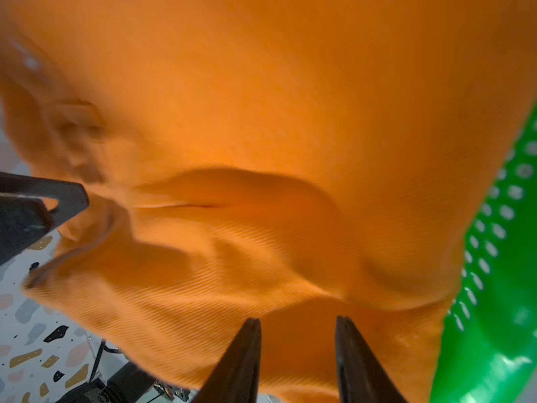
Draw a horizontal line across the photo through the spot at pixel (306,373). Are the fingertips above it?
Yes.
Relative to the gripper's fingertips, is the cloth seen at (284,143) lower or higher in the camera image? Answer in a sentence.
In the camera image, the cloth seen at (284,143) appears higher than the gripper's fingertips.
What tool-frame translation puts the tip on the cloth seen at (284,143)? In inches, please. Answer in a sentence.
It needs 0.3 inches to the left, 2.5 inches up and 1.4 inches forward.
